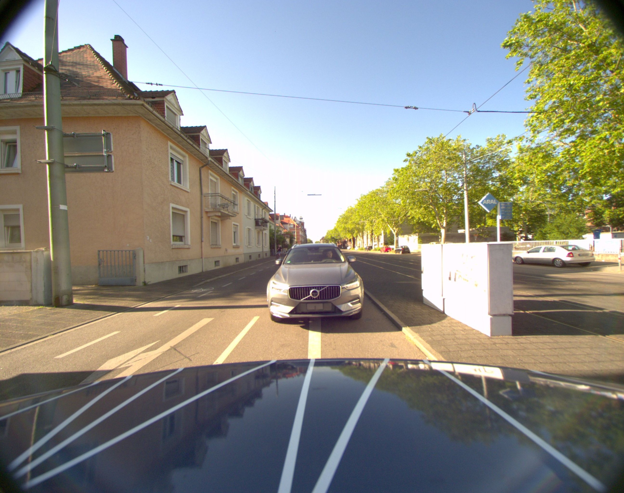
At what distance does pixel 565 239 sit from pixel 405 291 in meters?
25.2

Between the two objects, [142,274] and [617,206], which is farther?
[617,206]

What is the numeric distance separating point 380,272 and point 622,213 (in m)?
51.9

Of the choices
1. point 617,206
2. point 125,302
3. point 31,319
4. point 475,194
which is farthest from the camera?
point 617,206

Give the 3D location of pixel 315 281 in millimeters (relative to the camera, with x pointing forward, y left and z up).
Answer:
(4195, -33, -624)

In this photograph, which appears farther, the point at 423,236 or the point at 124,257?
the point at 423,236

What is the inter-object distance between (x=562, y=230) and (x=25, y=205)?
3868 cm

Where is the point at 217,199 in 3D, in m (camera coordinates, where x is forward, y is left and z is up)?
(16.67, 7.26, 3.75)

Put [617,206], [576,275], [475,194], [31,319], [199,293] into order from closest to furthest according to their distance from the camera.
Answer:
1. [31,319]
2. [199,293]
3. [576,275]
4. [475,194]
5. [617,206]

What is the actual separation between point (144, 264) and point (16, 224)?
5.88m

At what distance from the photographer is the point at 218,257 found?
16377 mm

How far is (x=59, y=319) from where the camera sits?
17.7 feet

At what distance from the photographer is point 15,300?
5799mm

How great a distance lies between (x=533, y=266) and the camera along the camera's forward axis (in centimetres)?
1563

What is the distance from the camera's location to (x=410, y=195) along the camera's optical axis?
26.8 m

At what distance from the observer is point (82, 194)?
361 inches

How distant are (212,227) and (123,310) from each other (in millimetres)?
10461

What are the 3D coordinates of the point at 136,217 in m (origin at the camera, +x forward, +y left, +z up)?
(9.21, 7.44, 1.30)

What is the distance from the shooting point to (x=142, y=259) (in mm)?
9271

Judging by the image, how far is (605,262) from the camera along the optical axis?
14.7 meters

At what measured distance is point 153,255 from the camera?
9.88 m

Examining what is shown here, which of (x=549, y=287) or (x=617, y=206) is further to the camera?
(x=617, y=206)

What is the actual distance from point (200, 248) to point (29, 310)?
8.31 meters
